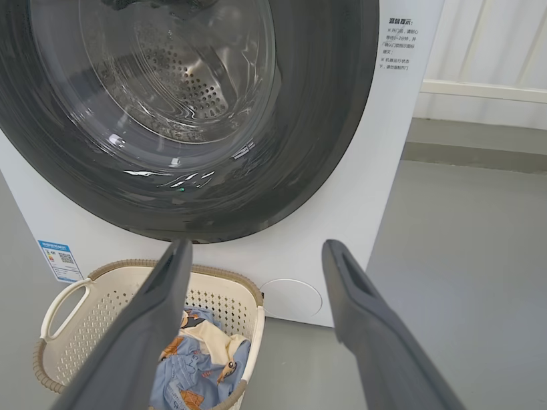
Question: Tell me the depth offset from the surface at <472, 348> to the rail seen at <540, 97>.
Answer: 510 millimeters

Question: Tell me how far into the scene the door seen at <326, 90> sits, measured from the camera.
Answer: 320 millimeters

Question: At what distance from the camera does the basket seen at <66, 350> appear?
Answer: 430 millimeters

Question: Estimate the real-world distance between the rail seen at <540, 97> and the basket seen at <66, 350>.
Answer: 1424 millimeters

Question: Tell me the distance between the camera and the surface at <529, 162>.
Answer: 1109 millimeters

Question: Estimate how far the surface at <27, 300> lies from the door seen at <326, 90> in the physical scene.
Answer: 663 millimeters

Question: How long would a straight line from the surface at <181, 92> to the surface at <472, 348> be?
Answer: 621 millimeters

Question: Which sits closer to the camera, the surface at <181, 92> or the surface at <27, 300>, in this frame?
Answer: the surface at <181, 92>

